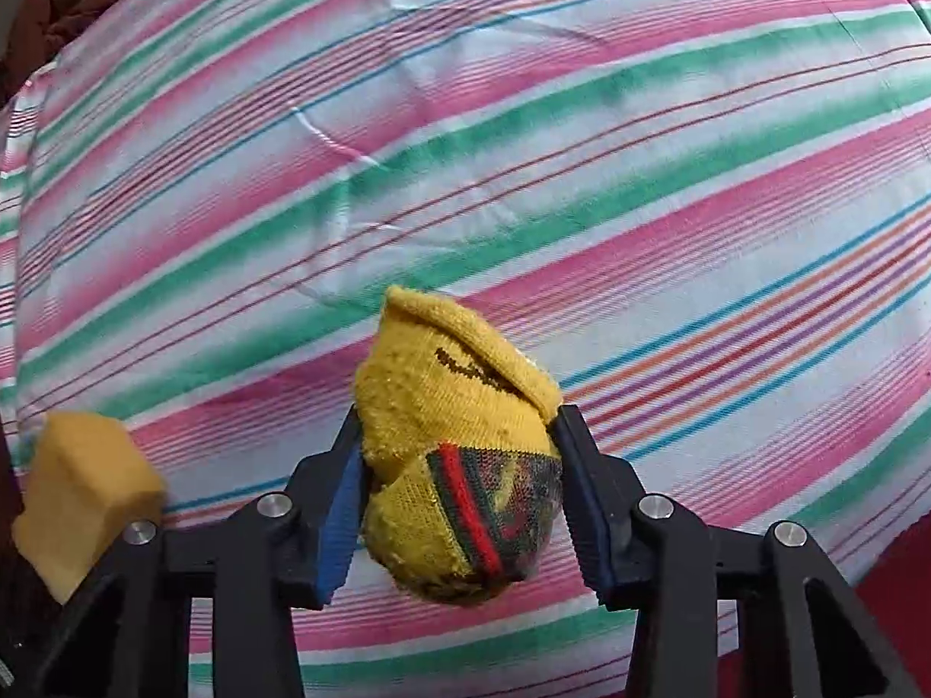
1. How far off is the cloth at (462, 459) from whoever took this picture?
91 mm.
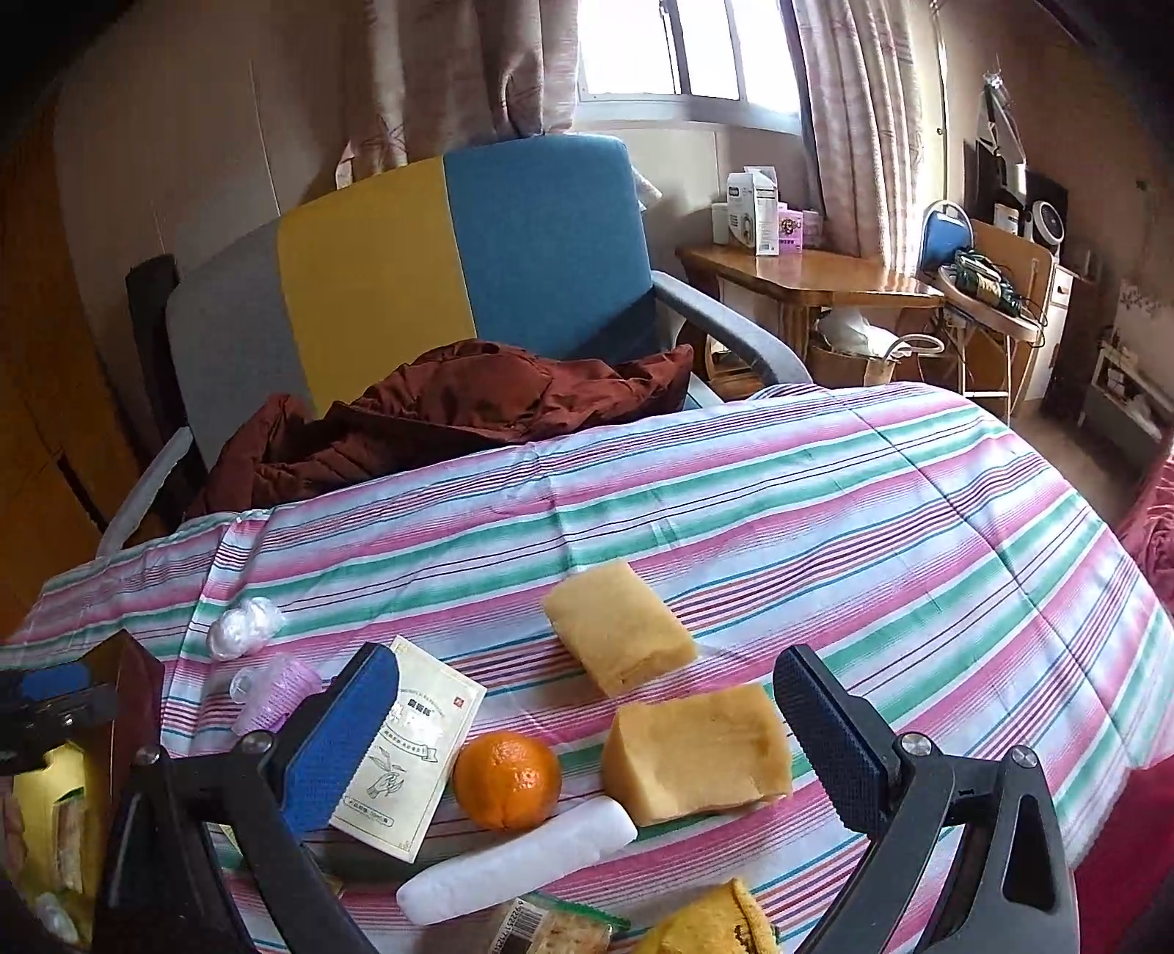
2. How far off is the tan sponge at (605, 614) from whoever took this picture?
232 mm.
